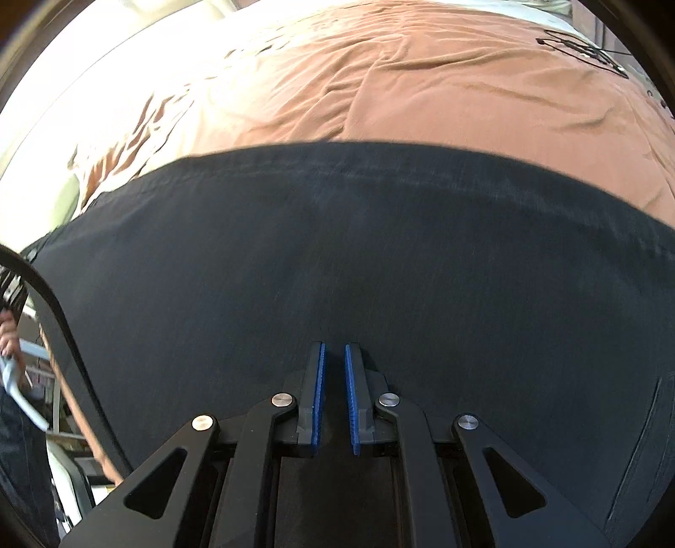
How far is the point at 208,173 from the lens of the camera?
0.21 m

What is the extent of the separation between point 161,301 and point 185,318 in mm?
34

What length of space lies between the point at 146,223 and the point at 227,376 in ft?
0.61

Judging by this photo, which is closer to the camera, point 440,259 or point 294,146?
point 440,259

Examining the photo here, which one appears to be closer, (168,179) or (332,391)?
(332,391)

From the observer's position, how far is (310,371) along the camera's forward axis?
3.73 inches

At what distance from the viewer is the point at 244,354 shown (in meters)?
0.13

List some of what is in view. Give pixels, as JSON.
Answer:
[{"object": "rust-orange blanket", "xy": [422, 92]}]

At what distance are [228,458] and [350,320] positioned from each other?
0.270 feet

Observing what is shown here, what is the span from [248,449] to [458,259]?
0.12 m

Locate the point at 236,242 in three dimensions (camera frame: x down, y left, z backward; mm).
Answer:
(-26, 63, -164)

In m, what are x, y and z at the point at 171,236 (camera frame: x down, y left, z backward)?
(-0.038, 0.134, -0.188)

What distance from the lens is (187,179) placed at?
215mm

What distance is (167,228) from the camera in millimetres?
195

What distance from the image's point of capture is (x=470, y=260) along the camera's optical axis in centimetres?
11.8

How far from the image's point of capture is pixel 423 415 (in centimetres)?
6.7

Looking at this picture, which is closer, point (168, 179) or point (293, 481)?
point (293, 481)

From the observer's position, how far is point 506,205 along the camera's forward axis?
12.1cm
